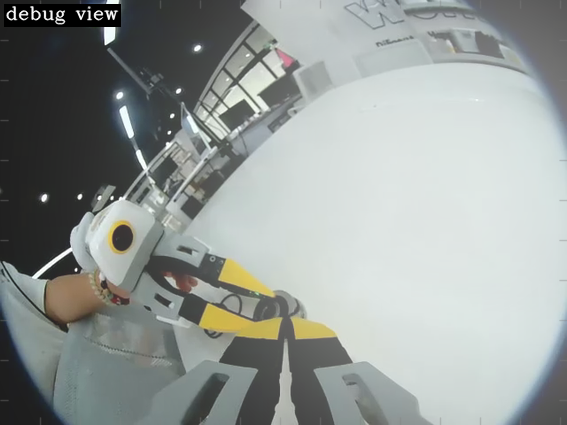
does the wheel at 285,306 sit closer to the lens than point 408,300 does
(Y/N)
N
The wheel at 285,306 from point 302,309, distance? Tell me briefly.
It comes to 1.7 centimetres.
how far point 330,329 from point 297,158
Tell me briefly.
I'd say 34.6 centimetres.
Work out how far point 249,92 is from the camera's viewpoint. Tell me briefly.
The depth is 318.7 centimetres.
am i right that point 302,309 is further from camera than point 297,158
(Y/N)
N
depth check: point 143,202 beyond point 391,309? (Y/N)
Y
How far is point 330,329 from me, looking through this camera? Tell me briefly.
It's 8.4 centimetres away.
